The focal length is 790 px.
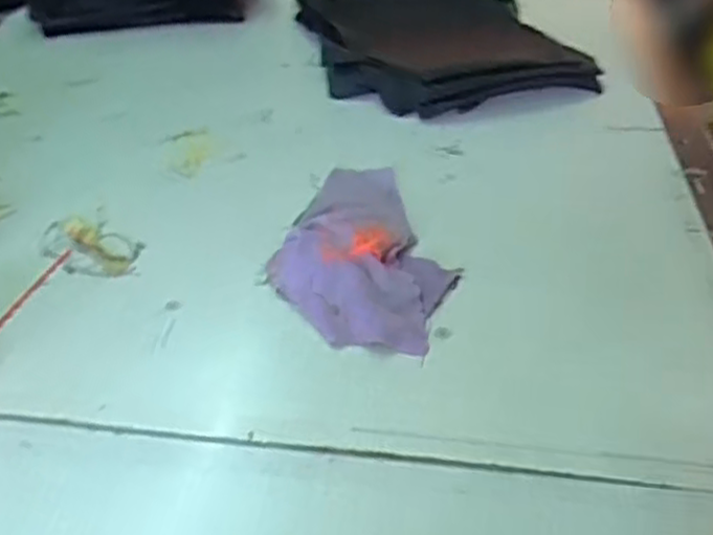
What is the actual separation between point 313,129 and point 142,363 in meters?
0.375

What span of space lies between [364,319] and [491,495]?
165 millimetres

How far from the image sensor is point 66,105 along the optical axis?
0.902 meters

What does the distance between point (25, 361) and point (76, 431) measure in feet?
0.270

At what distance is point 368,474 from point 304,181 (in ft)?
1.173

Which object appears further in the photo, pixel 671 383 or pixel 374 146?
pixel 374 146

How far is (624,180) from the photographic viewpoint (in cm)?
83.4

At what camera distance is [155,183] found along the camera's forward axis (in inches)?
30.62

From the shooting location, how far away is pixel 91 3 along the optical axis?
1045 mm

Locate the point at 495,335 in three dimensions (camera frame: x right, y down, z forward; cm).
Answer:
(11.4, 5.6, 64.2)

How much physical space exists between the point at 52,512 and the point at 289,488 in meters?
0.146

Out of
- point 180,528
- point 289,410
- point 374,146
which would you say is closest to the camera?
point 180,528

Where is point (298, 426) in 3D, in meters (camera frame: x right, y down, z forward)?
(-0.040, 0.110, 0.547)

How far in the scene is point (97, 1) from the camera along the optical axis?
1.042 m

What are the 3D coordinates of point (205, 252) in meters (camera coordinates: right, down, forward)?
(-0.132, -0.013, 0.690)

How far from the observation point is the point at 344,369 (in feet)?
1.942

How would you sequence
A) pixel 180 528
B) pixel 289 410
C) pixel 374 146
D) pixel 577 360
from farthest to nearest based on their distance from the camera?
pixel 374 146
pixel 577 360
pixel 289 410
pixel 180 528

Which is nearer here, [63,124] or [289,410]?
[289,410]

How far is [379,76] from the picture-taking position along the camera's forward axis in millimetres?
926

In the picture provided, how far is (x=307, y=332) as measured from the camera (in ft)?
2.020

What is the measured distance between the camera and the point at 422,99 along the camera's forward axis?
2.926 ft

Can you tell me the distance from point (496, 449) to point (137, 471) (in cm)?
23.9
